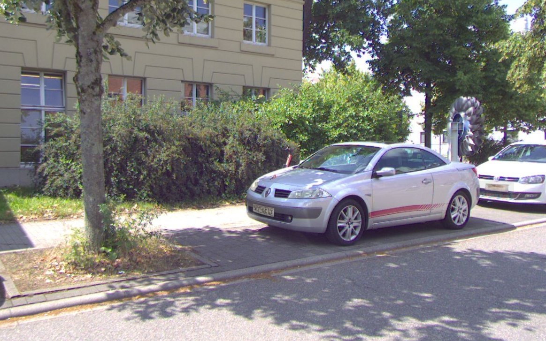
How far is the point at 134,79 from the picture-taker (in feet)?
55.6

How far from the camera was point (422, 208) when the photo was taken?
25.3 ft

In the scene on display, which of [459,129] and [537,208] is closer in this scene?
[537,208]

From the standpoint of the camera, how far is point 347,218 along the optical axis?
657 centimetres

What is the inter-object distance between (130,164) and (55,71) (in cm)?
715

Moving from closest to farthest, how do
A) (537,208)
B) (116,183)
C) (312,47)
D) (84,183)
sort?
(84,183), (116,183), (537,208), (312,47)

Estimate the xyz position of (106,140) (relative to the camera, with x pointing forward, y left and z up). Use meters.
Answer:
(9.11, 3.41, 0.59)

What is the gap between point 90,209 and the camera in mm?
5081

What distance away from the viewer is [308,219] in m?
6.32

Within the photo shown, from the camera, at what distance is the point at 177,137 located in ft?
32.0

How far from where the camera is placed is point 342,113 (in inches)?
505

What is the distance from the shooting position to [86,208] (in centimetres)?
509

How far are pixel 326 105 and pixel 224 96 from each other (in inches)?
120

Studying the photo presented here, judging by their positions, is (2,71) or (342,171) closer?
(342,171)

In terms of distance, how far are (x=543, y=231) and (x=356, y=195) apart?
3502mm

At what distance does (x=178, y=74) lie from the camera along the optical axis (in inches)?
609

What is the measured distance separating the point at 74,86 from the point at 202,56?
37.7 feet

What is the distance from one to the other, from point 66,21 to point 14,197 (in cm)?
449

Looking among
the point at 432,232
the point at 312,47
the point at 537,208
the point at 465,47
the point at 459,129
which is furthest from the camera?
the point at 312,47

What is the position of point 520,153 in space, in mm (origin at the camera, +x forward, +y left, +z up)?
(12542, -6149, 442)

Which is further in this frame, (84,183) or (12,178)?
(12,178)

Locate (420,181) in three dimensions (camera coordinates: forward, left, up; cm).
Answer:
(749, -223, -15)

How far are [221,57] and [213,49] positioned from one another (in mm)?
447
